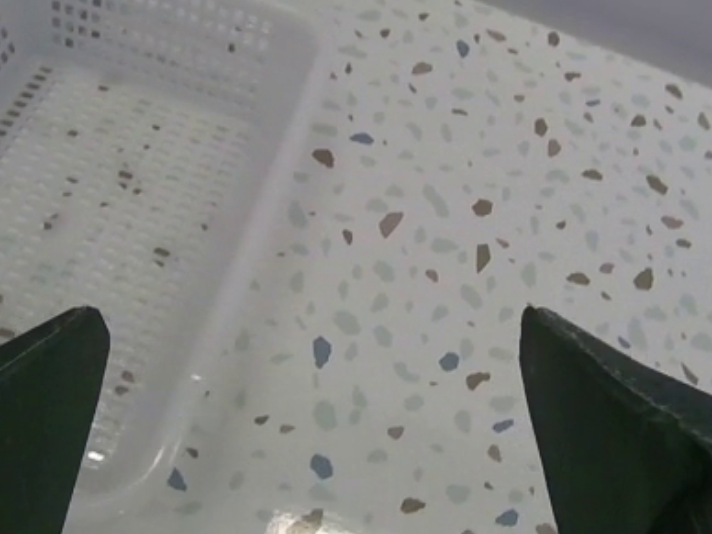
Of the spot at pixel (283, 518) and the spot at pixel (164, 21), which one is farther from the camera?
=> The spot at pixel (164, 21)
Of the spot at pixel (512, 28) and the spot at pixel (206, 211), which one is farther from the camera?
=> The spot at pixel (512, 28)
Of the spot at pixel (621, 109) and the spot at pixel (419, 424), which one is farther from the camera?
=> The spot at pixel (621, 109)
